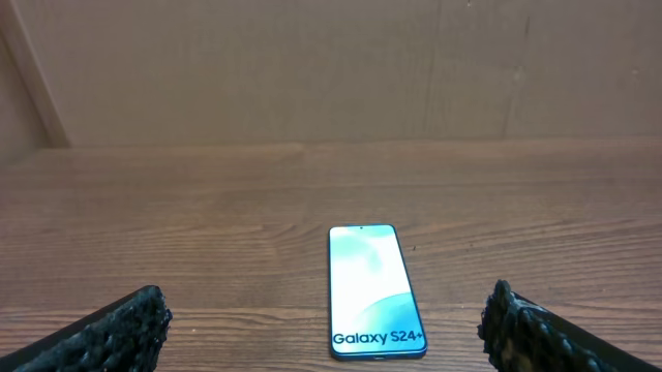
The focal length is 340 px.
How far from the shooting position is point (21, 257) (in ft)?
1.19

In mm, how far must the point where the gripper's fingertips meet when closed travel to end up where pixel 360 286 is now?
220

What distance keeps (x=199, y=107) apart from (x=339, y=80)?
0.25 m

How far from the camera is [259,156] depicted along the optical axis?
57.2 centimetres

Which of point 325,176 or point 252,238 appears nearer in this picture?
point 252,238

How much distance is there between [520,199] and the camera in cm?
43.5

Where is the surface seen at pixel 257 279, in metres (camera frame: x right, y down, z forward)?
(-0.073, 0.091, 0.328)

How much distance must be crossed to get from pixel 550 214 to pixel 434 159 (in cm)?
18.6

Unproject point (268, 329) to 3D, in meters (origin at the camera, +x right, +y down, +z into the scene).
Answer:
(-0.053, 0.119, 0.279)

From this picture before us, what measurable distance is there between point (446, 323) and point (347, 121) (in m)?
0.40

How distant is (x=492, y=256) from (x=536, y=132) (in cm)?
37.8

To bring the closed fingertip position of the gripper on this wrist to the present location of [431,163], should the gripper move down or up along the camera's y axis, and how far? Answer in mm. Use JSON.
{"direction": "up", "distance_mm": 70}

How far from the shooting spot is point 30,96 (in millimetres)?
581

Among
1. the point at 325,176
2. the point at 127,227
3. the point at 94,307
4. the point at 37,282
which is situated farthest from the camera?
the point at 325,176

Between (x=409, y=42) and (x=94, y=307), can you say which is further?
(x=409, y=42)

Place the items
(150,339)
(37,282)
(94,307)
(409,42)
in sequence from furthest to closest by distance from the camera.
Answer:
(409,42)
(37,282)
(94,307)
(150,339)

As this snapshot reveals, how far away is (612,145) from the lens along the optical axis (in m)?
0.57

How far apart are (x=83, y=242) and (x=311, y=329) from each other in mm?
294

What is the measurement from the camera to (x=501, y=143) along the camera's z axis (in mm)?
591

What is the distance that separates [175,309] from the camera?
0.979 feet

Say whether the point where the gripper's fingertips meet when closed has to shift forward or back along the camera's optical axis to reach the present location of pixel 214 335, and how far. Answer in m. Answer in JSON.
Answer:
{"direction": "forward", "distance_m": 0.181}

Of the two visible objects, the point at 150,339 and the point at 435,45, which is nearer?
the point at 150,339

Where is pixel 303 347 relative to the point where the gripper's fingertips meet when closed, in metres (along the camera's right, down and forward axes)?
(-0.021, 0.093, 0.168)

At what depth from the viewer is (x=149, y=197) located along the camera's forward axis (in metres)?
0.47

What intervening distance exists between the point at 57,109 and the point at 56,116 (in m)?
0.01

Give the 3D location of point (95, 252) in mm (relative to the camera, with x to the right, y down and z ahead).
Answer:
(-261, 73, 368)

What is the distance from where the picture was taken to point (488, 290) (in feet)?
1.01
